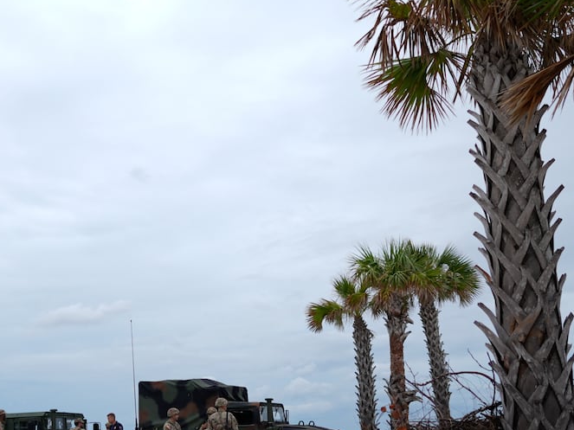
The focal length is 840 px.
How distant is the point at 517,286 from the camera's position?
675 centimetres

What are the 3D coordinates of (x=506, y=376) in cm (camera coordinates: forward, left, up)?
(667, -156, -117)

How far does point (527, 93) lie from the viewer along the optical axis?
679cm

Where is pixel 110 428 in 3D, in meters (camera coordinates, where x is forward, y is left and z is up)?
(20.57, 4.35, -5.24)

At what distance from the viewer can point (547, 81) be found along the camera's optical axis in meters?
6.82

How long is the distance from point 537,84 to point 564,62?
26 cm

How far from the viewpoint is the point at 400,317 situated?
88.5 feet

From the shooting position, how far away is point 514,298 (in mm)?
6737

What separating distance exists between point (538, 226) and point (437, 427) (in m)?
1.72

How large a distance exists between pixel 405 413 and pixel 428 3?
3.32 m

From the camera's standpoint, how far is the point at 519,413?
660 cm

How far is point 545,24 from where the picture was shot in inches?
289

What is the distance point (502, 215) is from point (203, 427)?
12.8 m

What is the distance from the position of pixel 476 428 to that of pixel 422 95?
3561mm

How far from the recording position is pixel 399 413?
271 inches

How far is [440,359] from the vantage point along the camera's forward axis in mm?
28883

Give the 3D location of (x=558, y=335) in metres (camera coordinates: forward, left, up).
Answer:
(6.69, -1.93, -0.86)
